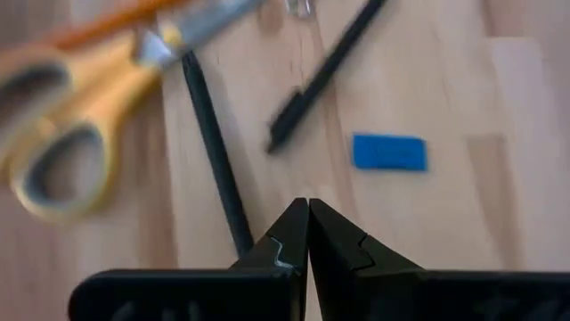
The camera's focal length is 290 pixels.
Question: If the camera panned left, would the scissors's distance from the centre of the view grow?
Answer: no

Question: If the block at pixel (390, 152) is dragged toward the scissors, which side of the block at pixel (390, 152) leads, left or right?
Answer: left

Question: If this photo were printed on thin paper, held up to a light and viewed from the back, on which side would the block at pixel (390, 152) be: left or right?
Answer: left

